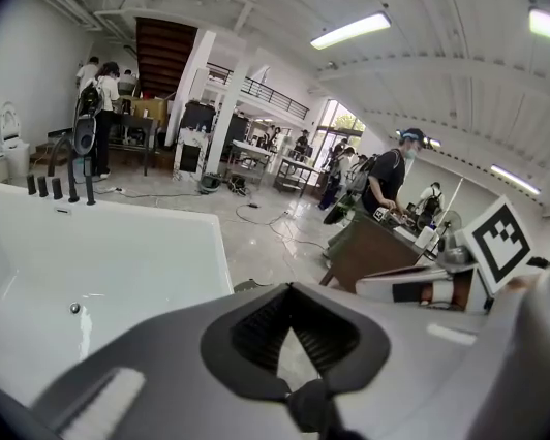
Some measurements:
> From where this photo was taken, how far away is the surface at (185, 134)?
about 1.91 m
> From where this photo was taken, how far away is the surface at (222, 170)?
about 2.97 m
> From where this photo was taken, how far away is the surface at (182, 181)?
about 2.19 m
